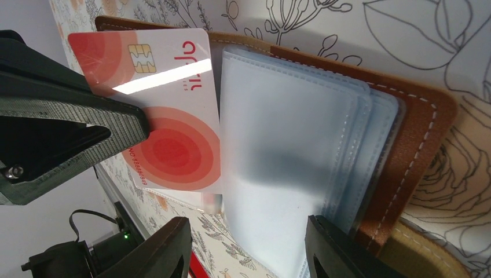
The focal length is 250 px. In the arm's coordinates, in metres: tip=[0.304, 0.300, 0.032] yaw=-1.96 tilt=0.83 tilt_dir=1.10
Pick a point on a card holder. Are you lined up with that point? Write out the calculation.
Card holder: at (430, 104)
Going straight down, the gripper lands at: (277, 212)
Error right in the picture ≈ 0.042 m
Error up in the picture ≈ 0.052 m
Picture right, in the arm's axes = (cos(yaw), sin(yaw)) = (cos(-1.96), sin(-1.96)) = (-0.379, -0.925)
Picture up, in the arm's axes = (-sin(yaw), cos(yaw)) = (0.925, -0.379)
Move = error right × picture right + error up × picture up = 0.042 × (-0.379, -0.925) + 0.052 × (0.925, -0.379) = (0.032, -0.059) m
Goal = tip + move = (0.304, 0.300) + (0.032, -0.059) = (0.336, 0.241) m
Length of the move = √(0.032² + (-0.059)²) = 0.067 m
Lined up (within 0.02 m)? 0.067 ≥ 0.02, so no
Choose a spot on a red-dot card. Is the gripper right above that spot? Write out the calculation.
Red-dot card: at (145, 66)
Going straight down, the gripper lands at: (277, 212)
Error right in the picture ≈ -0.045 m
Error up in the picture ≈ 0.058 m
Picture right, in the arm's axes = (cos(yaw), sin(yaw)) = (cos(-1.96), sin(-1.96)) = (-0.379, -0.925)
Picture up, in the arm's axes = (-sin(yaw), cos(yaw)) = (0.925, -0.379)
Move = error right × picture right + error up × picture up = -0.045 × (-0.379, -0.925) + 0.058 × (0.925, -0.379) = (0.071, 0.020) m
Goal = tip + move = (0.304, 0.300) + (0.071, 0.020) = (0.375, 0.320) m
Length of the move = √(0.071² + 0.020²) = 0.074 m
Lined up (within 0.02 m)? 0.074 ≥ 0.02, so no
